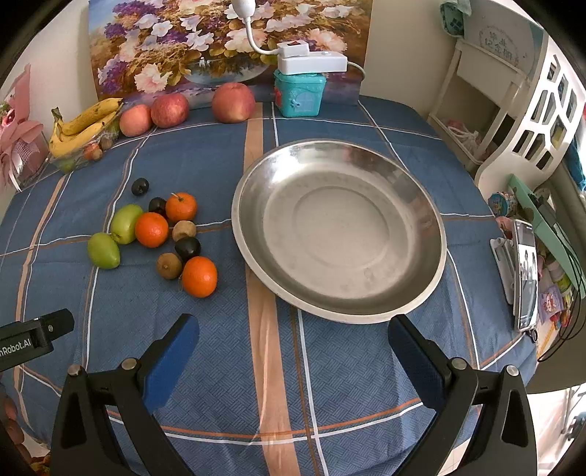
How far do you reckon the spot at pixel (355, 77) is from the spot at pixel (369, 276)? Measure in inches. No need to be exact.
Approx. 16 inches
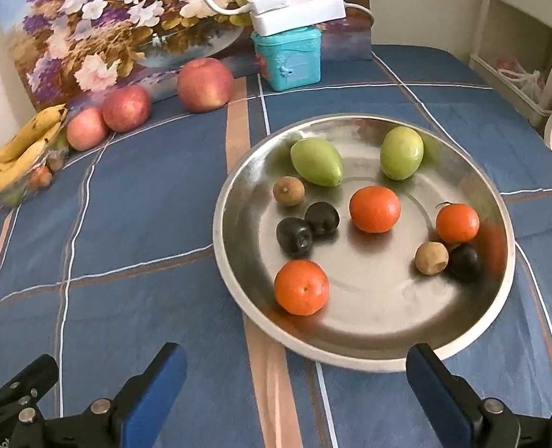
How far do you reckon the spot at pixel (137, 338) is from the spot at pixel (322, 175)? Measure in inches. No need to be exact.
Approx. 8 inches
